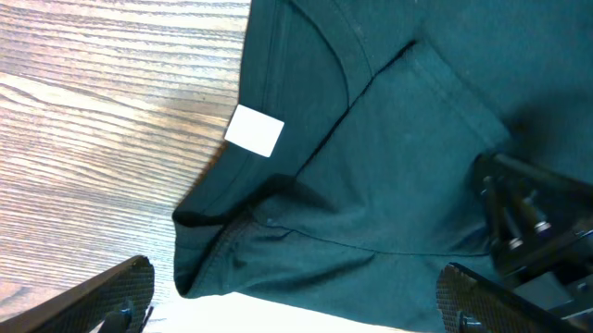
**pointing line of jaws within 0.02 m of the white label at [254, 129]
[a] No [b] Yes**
a

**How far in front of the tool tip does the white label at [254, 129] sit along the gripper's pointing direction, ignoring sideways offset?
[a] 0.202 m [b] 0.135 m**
b

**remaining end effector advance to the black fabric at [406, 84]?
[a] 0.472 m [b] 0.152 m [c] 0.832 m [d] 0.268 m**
b

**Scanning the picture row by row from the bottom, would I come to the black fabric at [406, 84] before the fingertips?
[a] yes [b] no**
b

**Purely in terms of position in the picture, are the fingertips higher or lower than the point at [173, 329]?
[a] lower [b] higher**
b

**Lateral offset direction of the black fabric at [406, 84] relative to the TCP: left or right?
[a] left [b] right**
b

